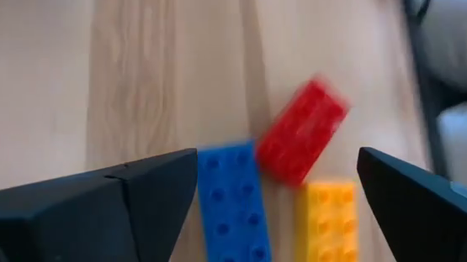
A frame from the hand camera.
Query: Should you shift left or right to be lined up with the yellow block near (x=327, y=220)?
A) right
B) left
Result: A
Query: How big a vertical shift, in the gripper's frame, aims the gripper at the blue block near (x=233, y=203)?
A) 3.4 cm up
B) 3.4 cm down
Result: B
Query: aim check on the red block near (x=302, y=131), tolerance 3 cm
A) No
B) Yes
Result: B
Query: I need to center on the blue block near (x=233, y=203). Shift left or right?
A) right
B) left
Result: B
